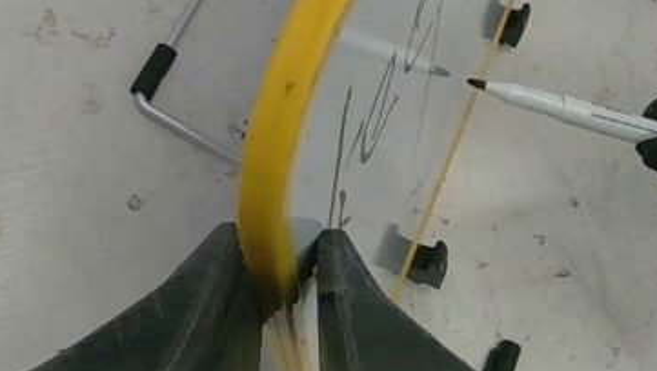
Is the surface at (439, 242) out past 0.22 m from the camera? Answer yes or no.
Yes.
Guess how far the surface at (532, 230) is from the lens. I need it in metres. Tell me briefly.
Around 0.446 m.
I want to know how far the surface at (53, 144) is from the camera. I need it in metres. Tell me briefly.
About 0.332 m.
